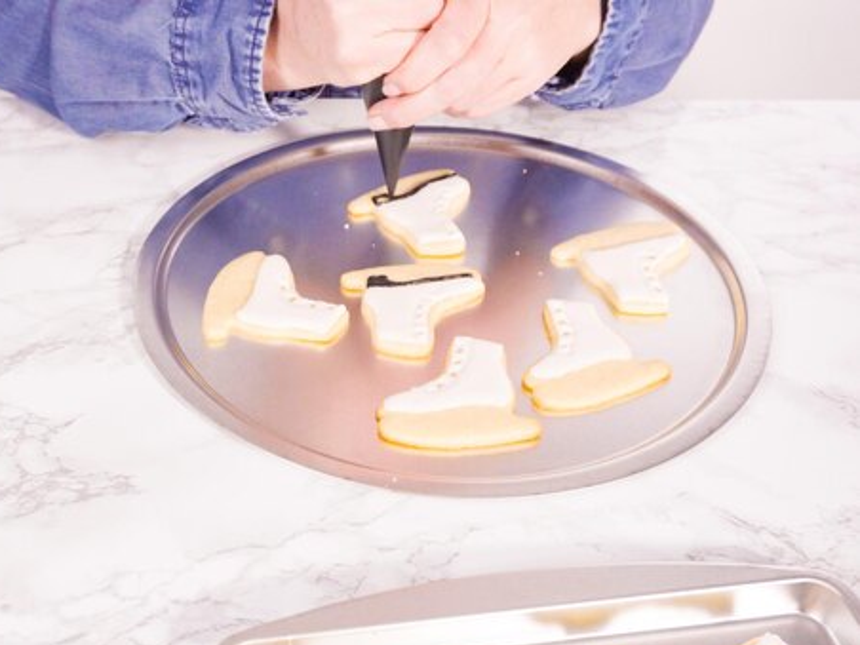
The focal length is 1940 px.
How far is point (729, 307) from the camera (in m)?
1.101
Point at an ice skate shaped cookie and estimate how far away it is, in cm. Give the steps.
Location: (459, 406)
Opposite edges: (379, 427), (514, 392)
Span in the image = √((514 - 379)² + (427 - 392)²) = 139 px
True span ≈ 7.3 cm
Depth = focal length × true span / span in the image = 1940 × 7.3 / 139 = 101.9 cm
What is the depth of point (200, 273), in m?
1.128
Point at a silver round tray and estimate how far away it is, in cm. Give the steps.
Location: (514, 299)
Opposite edges: (143, 282), (765, 339)
Span in the image = √((765 - 143)² + (339 - 282)²) = 625 px
True span ≈ 35.4 cm
Depth = focal length × true span / span in the image = 1940 × 35.4 / 625 = 109.9 cm
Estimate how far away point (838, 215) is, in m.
1.183
